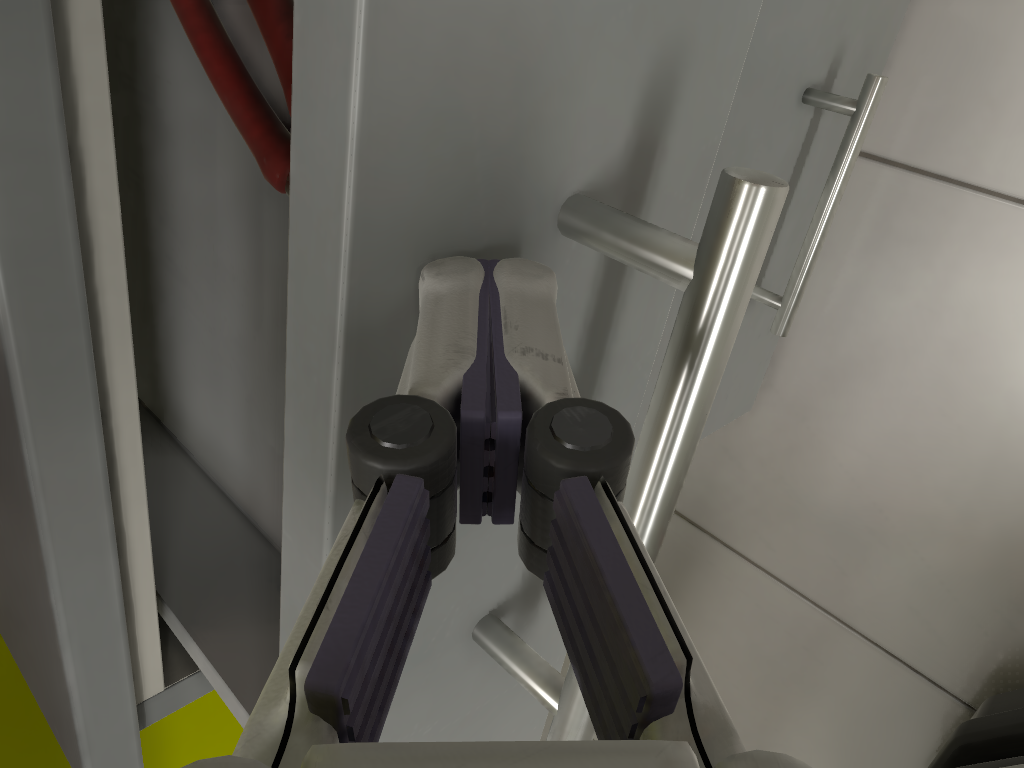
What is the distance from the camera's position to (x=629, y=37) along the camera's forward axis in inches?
5.88

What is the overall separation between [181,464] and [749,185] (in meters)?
0.376

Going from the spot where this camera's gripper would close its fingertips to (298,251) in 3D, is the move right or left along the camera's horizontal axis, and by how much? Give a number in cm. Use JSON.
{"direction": "left", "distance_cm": 3.3}

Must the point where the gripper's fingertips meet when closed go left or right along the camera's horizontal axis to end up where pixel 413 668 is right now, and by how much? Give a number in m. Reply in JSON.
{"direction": "left", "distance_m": 0.023}

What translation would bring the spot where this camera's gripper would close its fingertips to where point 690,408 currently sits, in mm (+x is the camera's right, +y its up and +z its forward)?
(40, -10, 13)

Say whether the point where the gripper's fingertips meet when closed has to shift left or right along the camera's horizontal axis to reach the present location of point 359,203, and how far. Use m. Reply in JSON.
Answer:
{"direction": "left", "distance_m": 0.020}

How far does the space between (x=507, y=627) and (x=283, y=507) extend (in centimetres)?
8.7

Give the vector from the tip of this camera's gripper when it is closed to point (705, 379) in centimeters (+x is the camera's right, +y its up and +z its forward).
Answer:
(4.2, -0.5, 1.0)

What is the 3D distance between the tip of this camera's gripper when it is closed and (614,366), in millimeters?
80

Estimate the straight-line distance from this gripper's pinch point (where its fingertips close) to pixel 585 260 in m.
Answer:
0.050

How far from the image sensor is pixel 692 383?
14.6cm

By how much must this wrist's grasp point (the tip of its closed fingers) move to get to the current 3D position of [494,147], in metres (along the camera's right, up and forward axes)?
(0.001, 0.038, 0.000)

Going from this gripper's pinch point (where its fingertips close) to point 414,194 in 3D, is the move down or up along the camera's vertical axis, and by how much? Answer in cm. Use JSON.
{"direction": "up", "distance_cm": 2.7}

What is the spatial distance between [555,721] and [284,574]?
0.282 ft

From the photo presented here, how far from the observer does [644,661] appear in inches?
3.02

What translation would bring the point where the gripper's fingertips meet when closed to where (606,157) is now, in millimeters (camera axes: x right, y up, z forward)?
(25, 43, 26)

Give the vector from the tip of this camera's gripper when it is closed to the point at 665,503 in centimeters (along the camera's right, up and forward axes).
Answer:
(3.7, -3.1, 2.5)

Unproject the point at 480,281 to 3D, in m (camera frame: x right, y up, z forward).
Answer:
(-0.006, 0.018, 0.132)

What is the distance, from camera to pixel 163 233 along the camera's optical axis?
14.77 inches

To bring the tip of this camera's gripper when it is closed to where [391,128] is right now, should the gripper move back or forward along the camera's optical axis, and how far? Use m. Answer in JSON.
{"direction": "back", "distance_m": 0.018}
